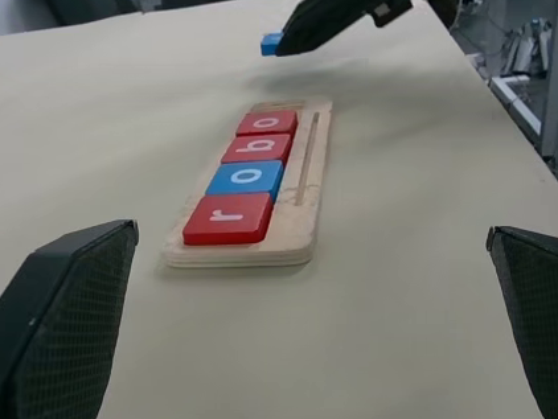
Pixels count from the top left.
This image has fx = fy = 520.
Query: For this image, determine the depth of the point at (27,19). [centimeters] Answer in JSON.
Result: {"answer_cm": 103.1}
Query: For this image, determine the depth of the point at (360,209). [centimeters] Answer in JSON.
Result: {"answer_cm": 20.8}
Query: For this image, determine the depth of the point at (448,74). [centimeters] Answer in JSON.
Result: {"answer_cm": 31.6}
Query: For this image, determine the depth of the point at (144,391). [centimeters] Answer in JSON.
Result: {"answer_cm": 13.2}
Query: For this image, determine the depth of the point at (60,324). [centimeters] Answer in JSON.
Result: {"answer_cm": 6.6}
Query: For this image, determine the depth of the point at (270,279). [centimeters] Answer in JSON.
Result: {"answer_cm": 17.8}
